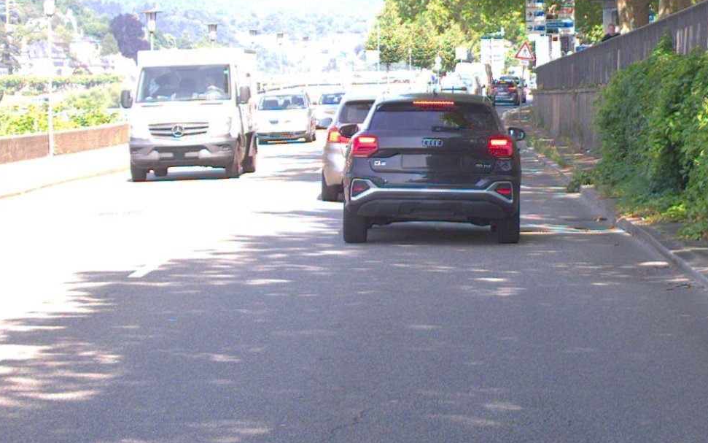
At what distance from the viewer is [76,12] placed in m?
62.4

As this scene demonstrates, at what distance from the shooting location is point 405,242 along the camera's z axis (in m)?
24.7

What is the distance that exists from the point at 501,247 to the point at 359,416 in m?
12.5

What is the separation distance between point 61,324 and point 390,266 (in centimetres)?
585

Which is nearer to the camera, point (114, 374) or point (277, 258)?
point (114, 374)

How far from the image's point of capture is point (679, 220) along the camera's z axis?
2628cm

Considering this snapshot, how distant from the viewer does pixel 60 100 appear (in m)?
70.3

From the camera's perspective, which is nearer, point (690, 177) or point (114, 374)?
point (114, 374)

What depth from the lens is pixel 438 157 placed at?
24423mm

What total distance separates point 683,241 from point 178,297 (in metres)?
6.50

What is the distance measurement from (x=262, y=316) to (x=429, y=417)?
525 centimetres

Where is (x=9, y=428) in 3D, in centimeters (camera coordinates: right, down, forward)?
(-155, 92, 1135)

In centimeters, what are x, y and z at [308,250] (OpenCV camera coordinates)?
(-43, 27, 2358)

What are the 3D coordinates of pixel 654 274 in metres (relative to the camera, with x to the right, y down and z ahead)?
(2.52, 0.44, 20.94)

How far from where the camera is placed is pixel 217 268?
21.5m

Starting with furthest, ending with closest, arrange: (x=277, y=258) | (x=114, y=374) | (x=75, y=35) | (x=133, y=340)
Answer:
(x=75, y=35), (x=277, y=258), (x=133, y=340), (x=114, y=374)

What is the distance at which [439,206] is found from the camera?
24324 mm

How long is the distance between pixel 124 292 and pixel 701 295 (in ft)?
14.3

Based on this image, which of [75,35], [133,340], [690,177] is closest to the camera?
[133,340]

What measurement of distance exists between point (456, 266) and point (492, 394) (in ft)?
30.3

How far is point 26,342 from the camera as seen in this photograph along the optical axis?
15.3m

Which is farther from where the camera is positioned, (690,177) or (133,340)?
(690,177)

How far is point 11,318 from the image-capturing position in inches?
669
